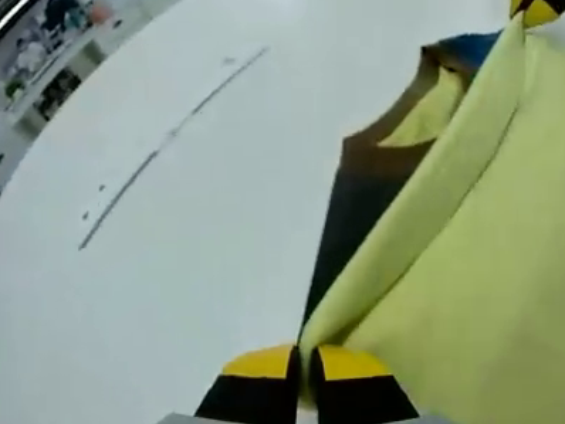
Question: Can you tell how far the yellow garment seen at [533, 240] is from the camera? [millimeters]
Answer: Around 113 millimeters.

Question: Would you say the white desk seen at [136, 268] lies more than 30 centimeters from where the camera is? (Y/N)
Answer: N.

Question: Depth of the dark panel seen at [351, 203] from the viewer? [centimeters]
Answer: Around 17.3 centimeters.

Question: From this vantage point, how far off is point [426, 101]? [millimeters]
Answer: Around 188 millimeters.

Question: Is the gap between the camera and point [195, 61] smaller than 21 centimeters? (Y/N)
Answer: N.

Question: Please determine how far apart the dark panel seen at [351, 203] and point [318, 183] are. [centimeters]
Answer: Around 2.7 centimeters.

